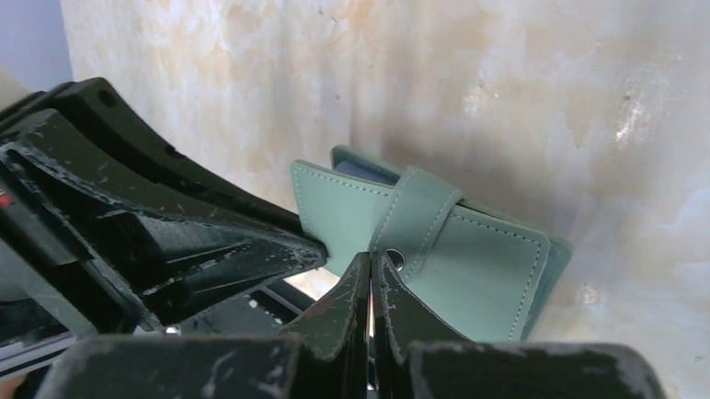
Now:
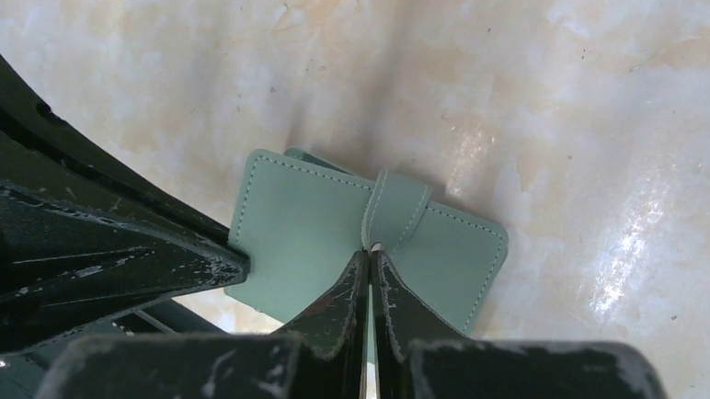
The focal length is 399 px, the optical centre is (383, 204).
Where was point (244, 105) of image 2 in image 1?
[319, 116]
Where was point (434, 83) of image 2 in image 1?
[467, 53]
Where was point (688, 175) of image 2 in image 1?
out of view
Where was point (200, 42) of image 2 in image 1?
[281, 71]
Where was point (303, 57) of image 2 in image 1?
[355, 61]
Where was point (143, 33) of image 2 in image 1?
[246, 75]
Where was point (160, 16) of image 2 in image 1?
[253, 57]
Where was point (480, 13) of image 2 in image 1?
out of view
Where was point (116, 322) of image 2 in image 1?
[267, 310]
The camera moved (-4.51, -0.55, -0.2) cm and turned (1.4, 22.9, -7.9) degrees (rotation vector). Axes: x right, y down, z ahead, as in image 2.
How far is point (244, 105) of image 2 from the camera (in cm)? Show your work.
Same point in image 1: (319, 116)
Lens distortion: small
Corrected for the turn = (319, 116) rotated by (-1.4, -22.9, 7.9) degrees = (150, 92)
Parallax in x = 150 - 244 = -94 px
Pixels from centre = 150 - 383 = -233 px
Depth = (focal length * move right - pixels from centre * move ahead) / parallax = (399 * (-4.51) - (-233) * (-0.2)) / (-94) = (-1799.49 - 46.6) / (-94) = -1846.09 / (-94) = 19.6 cm
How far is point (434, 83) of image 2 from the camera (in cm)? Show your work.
Same point in image 1: (467, 53)
Lens distortion: small
Corrected for the turn = (467, 53) rotated by (-1.4, -22.9, 7.9) degrees = (325, 68)
Parallax in x = 325 - 434 = -109 px
Pixels from centre = 325 - 383 = -58 px
Depth = (focal length * move right - pixels from centre * move ahead) / parallax = (399 * (-4.51) - (-58) * (-0.2)) / (-109) = (-1799.49 - 11.6) / (-109) = -1811.09 / (-109) = 16.6 cm
